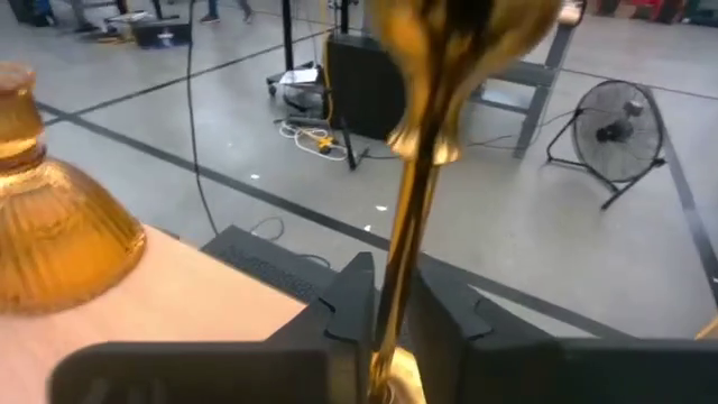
Depth of the point at x=189, y=173 from the viewer? Round it.
Answer: 2.0 m.
For the log: distance between the point at x=361, y=202 and the point at x=117, y=124? Round it.
Answer: 1.8 m.
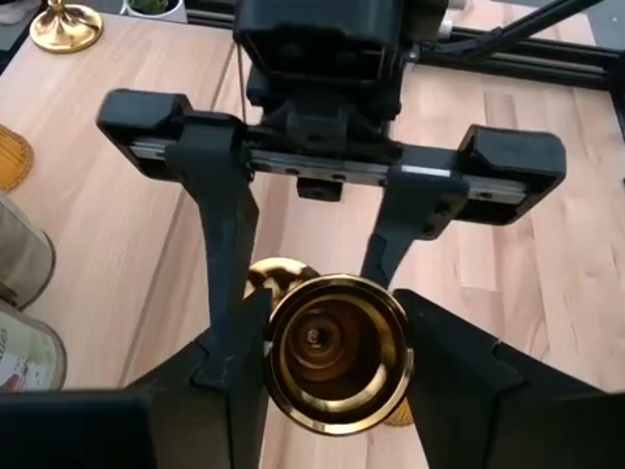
Depth of the point at x=72, y=336 from the viewer? Round it.
Answer: 0.3 m.
For the log: distance between the point at x=72, y=336 and the point at x=416, y=244? Round it.
Answer: 0.4 m.
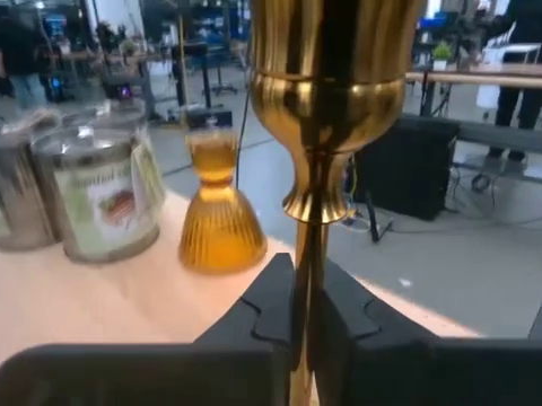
Depth of the point at x=338, y=271 from the viewer? Round it.
Answer: 0.1 m.
For the log: distance between the point at x=199, y=268 and the point at x=1, y=54? Round it.
Answer: 6.4 m.
